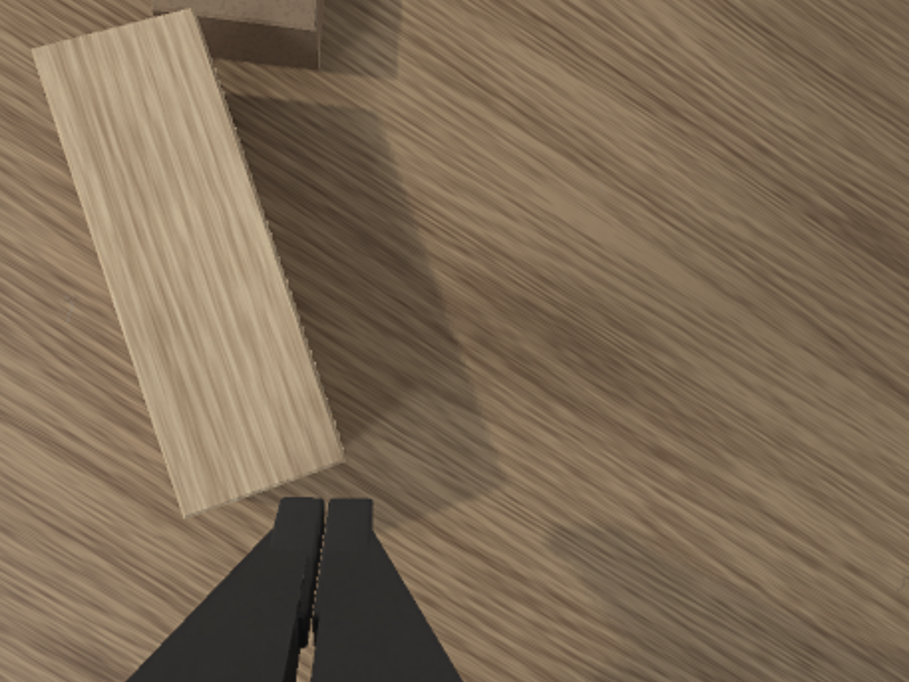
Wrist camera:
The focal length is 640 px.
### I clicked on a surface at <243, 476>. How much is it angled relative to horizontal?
0 degrees

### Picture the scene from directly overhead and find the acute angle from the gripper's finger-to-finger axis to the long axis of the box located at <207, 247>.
70 degrees

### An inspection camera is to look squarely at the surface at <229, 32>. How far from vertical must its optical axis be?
90 degrees

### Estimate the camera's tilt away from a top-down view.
12 degrees

